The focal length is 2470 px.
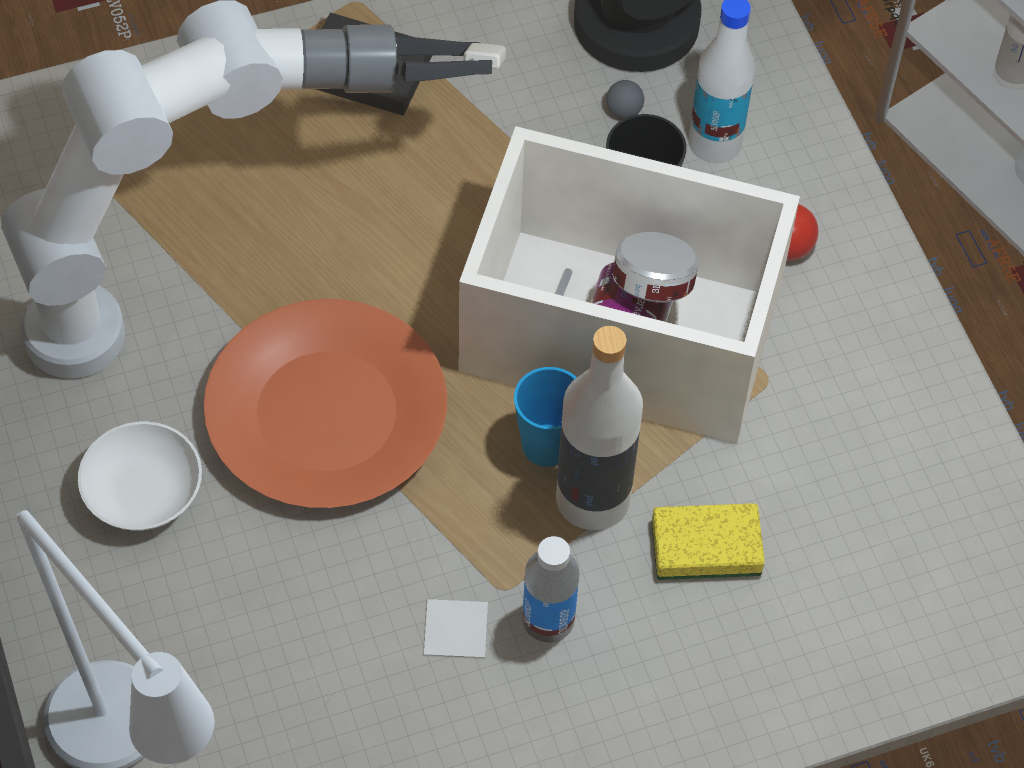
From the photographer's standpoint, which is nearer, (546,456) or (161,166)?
(546,456)

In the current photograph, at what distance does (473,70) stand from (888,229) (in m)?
0.52

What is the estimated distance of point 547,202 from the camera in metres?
2.61

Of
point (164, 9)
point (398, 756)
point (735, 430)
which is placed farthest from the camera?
point (164, 9)

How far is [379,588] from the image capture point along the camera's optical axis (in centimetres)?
245.0

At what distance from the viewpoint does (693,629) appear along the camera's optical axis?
243.4 centimetres

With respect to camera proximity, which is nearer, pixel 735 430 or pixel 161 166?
pixel 735 430

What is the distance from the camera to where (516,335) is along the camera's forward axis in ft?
8.17

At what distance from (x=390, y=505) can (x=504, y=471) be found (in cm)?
12.2

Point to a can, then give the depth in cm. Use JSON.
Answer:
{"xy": [655, 267], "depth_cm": 248.7}

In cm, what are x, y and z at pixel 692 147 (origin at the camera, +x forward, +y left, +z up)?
(273.1, -20.0, 26.2)

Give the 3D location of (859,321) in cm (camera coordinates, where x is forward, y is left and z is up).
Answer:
(262.6, -37.0, 6.7)

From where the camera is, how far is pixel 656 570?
246.2 cm

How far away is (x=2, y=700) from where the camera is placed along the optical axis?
2169 millimetres

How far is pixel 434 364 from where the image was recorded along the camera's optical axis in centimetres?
255.8

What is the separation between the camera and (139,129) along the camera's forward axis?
2.28m

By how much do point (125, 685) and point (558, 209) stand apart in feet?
2.23

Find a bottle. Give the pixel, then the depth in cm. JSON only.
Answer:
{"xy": [599, 438], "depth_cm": 233.0}

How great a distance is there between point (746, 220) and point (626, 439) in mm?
320
